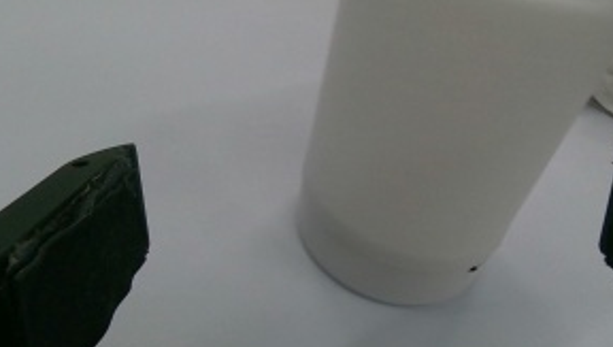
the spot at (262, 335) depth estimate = 15.9 cm
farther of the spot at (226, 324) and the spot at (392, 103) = the spot at (226, 324)
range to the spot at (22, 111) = 22.4 cm
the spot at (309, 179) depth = 17.4 cm
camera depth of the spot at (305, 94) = 27.2 cm
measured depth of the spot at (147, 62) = 27.2 cm
